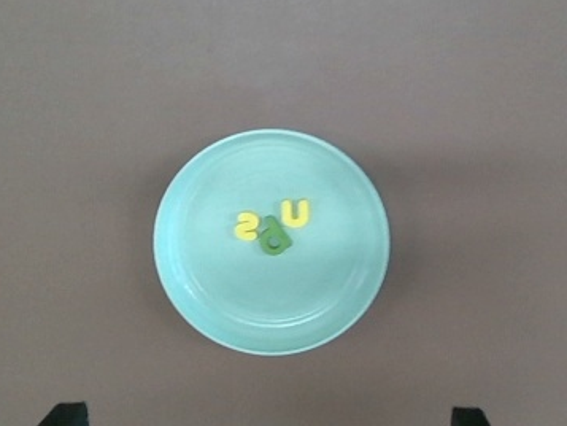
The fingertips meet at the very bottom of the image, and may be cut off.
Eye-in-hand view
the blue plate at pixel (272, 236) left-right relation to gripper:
left
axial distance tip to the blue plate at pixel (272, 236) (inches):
14.8
